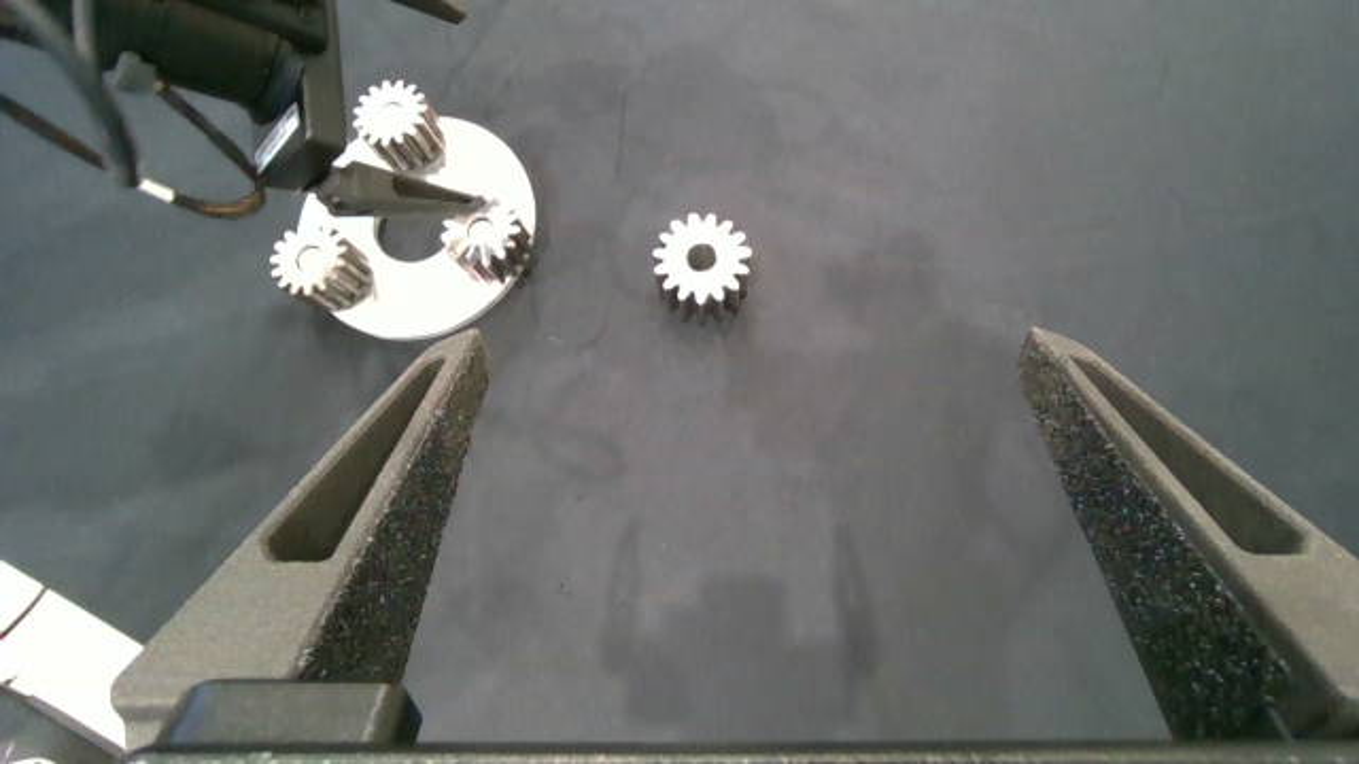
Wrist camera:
Input: From the camera's view, which side of the white disc faces away from the small gear @ <701, 255>, left or right, so a sideways reach there won't hit the small gear @ <701, 255>?
Output: Left.
Input: To decrease the gap between the small gear @ <701, 255> and the white disc by moving only the small gear @ <701, 255>, do I sweep it left or right in the image?
Output: Left.
